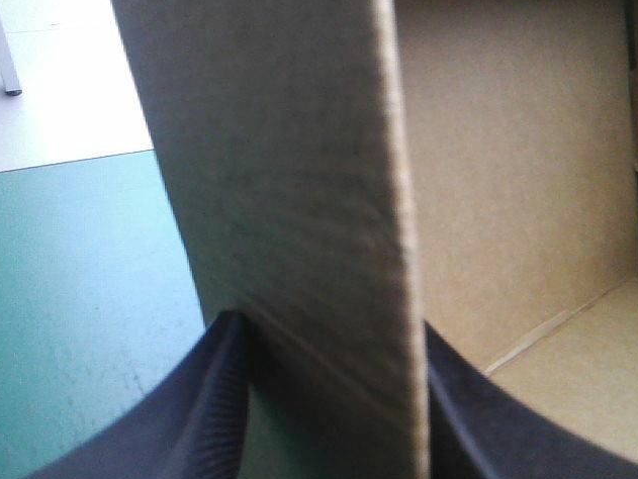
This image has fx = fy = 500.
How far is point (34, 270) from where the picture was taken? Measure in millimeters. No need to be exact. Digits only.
445
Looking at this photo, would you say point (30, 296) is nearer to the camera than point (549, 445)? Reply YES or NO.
NO
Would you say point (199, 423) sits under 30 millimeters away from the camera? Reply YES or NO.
NO
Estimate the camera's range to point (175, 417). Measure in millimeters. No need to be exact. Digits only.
76
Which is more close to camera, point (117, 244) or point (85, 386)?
point (85, 386)
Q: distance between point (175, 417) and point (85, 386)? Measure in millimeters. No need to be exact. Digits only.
364
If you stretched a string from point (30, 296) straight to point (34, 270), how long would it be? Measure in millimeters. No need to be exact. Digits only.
27
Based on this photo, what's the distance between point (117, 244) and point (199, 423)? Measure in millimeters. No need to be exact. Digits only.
441
